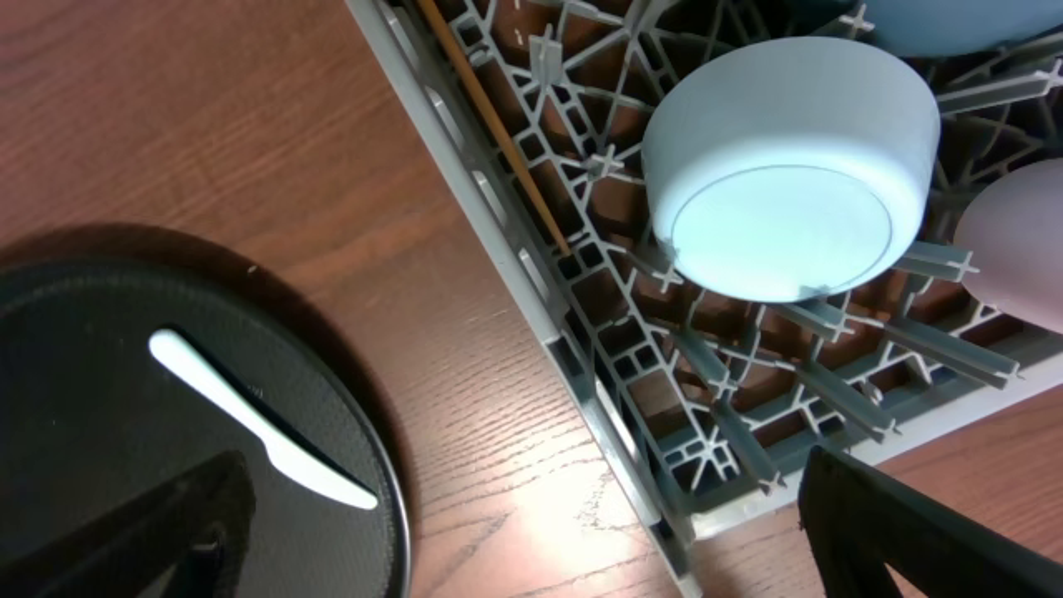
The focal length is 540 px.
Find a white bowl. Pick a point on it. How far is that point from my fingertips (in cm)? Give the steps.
Where the fingertips would meet: pixel (525, 494), depth ≈ 9.5 cm
White bowl: pixel (794, 130), depth ≈ 18.3 cm
Forward = object depth − fingertip depth = 18.3 − 9.5 = 8.8 cm
Right of the fingertips ≈ 9.2 cm
Down from the fingertips ≈ -9.2 cm
Distance = √(forward² + right² + down²) = √(8.8² + 9.2² + (-9.2)²) = 15.7 cm
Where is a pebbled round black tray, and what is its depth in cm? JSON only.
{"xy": [108, 426], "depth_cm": 35.2}
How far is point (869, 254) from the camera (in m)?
0.210
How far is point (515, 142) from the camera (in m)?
0.289
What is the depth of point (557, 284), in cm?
26.8
